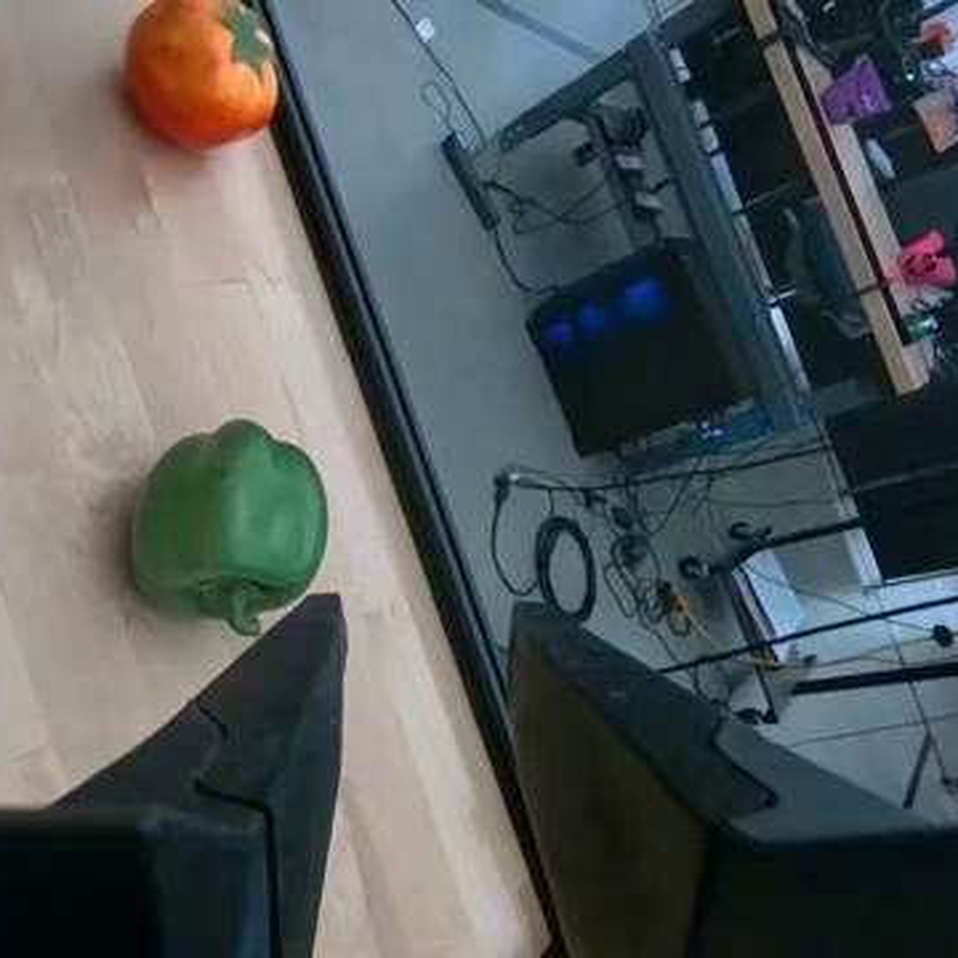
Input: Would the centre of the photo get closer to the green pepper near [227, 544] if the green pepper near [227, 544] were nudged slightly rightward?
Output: Yes.
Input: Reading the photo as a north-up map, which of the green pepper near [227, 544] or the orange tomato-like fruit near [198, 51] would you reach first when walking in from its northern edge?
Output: The orange tomato-like fruit.
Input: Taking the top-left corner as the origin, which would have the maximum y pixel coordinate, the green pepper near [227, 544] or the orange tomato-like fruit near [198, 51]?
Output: The green pepper.
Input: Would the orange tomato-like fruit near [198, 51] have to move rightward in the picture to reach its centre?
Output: Yes.
